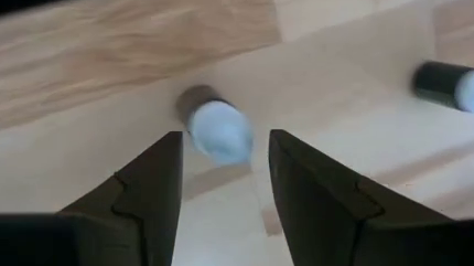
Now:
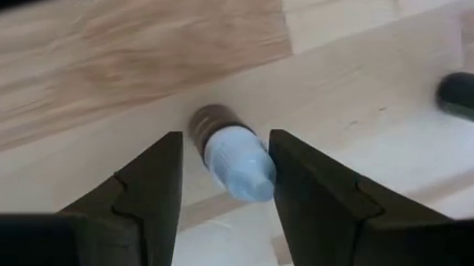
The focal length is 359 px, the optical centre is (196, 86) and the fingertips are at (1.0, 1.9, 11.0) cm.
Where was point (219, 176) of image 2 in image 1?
[204, 145]
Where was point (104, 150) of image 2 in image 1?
[109, 126]
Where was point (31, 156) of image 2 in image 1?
[43, 130]
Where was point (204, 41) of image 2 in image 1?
[203, 28]
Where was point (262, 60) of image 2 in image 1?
[255, 46]
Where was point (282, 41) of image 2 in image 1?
[273, 29]
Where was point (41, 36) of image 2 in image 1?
[54, 20]
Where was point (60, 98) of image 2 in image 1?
[70, 77]
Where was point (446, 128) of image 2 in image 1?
[420, 112]
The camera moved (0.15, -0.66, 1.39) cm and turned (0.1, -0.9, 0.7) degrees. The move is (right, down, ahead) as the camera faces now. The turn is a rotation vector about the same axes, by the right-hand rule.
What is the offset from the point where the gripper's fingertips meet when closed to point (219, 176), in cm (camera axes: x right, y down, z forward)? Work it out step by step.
Same point in image 1: (204, 145)
Lens distortion: small
With the camera's turn undone = (204, 145) rotated by (-0.1, 0.9, -0.7) degrees = (210, 146)
Shift in y = 146 - 176 = -30 px
Pixels from centre = 146 - 86 = 60 px
Depth = (focal length × move down - pixels from centre × move ahead) / shift = (359 × (-0.66) - 60 × 1.39) / (-30) = (-236.94 - 83.4) / (-30) = -320.34 / (-30) = 10.7 cm
Right of the camera = (x - centre x) × depth / focal length = (219 - 196) × 10.7 / 359 = 0.7 cm
Down from the camera = (y - centre y) × depth / focal length = (176 - 86) × 10.7 / 359 = 2.7 cm
Offset = (right, down, depth) - fingertips = (0.7, 2.7, 10.7) - (1.0, 1.9, 11.0) = (-0.3, 0.8, -0.3) cm
If I closed now, would that point be between the fingertips? yes
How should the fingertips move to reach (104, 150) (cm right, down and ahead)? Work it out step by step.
Same point in image 1: (109, 126)
Lens distortion: small
With the camera's turn undone = (109, 126) rotated by (-0.1, 0.9, -0.7) degrees = (115, 128)
Shift in y = 128 - 150 = -22 px
Pixels from centre = 128 - 86 = 42 px
Depth = (focal length × move down - pixels from centre × move ahead) / shift = (359 × (-0.66) - 42 × 1.39) / (-22) = (-236.94 - 58.38) / (-22) = -295.32 / (-22) = 13.4 cm
Right of the camera = (x - centre x) × depth / focal length = (104 - 196) × 13.4 / 359 = -3.4 cm
Down from the camera = (y - centre y) × depth / focal length = (150 - 86) × 13.4 / 359 = 2.4 cm
Offset = (right, down, depth) - fingertips = (-3.4, 2.4, 13.4) - (1.0, 1.9, 11.0) = (-4.4, 0.5, 2.4) cm
If I closed now, would that point be between the fingertips? no
